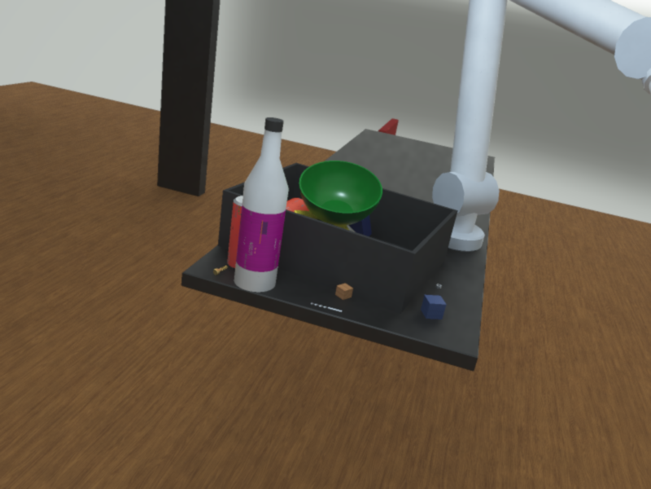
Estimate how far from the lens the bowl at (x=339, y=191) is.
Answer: 1.24 m
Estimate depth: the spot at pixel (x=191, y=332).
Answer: 2.55 m
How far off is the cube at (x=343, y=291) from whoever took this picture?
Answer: 1.06 m
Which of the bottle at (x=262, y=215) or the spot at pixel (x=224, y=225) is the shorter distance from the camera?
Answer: the bottle at (x=262, y=215)
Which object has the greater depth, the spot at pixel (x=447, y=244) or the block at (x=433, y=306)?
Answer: the spot at pixel (x=447, y=244)
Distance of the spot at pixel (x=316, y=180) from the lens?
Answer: 1.22 m
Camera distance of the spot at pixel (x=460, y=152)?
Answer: 1.33 m
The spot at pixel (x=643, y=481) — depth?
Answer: 2.14 m
